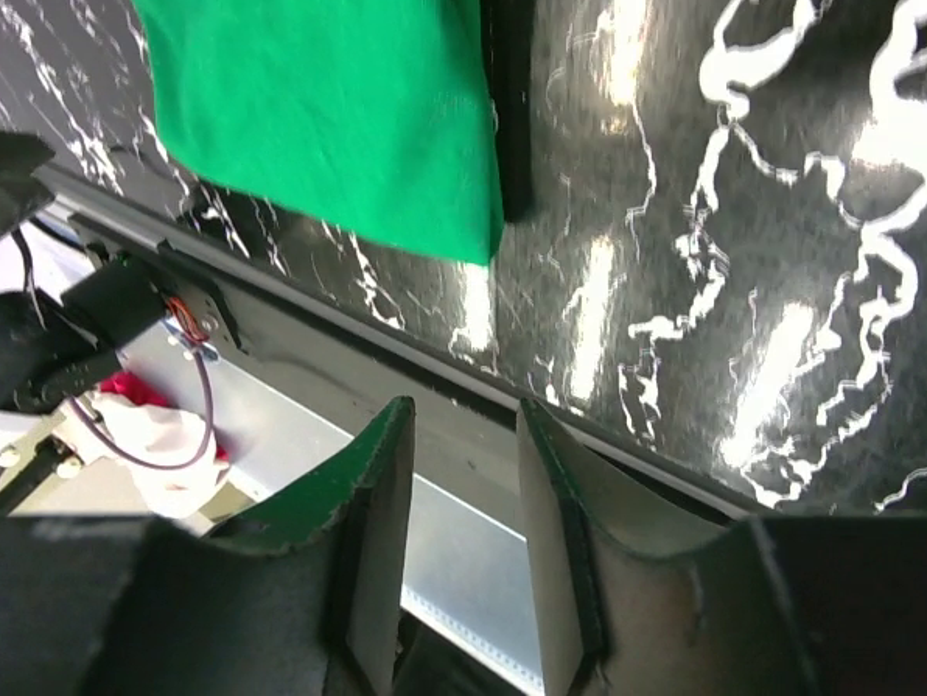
With the gripper as reference, the green cloth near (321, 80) sits to the left.
Moving straight along its axis, the tool tip reaches the level of the green cloth after 5 in.
